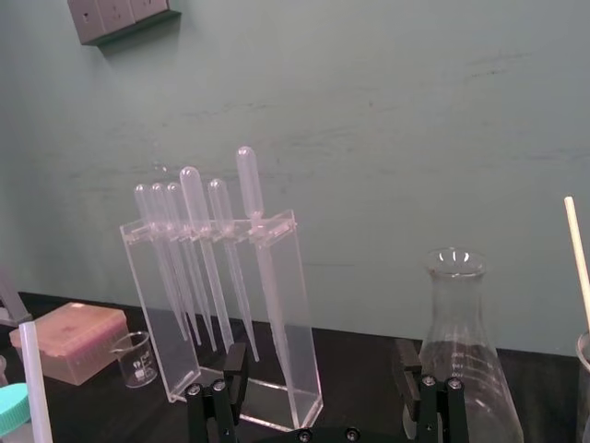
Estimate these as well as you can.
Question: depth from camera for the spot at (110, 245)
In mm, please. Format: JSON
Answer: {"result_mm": 1033}

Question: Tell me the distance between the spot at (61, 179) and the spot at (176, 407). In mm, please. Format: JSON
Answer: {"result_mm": 925}

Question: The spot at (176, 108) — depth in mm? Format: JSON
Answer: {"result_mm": 778}

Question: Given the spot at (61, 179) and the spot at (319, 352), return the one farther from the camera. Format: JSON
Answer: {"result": "spot at (61, 179)"}

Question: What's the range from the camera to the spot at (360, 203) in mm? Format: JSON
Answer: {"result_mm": 672}

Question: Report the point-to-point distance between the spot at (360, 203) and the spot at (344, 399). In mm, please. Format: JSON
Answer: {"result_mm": 399}

